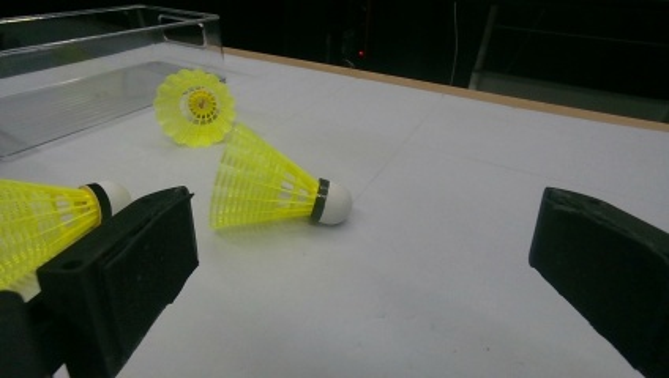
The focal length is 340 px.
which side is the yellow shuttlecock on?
left
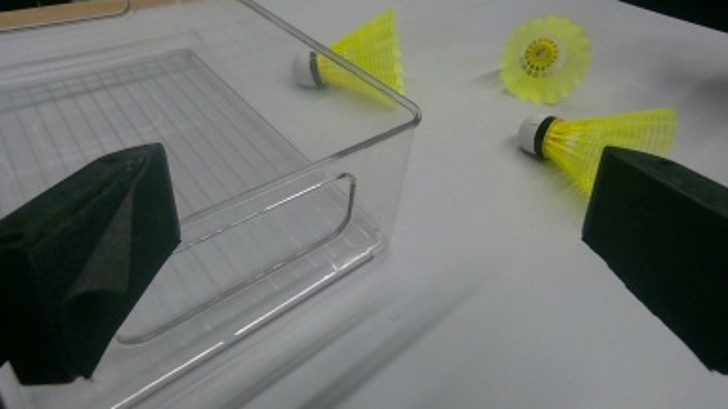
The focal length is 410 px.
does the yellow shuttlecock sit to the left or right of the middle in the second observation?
right
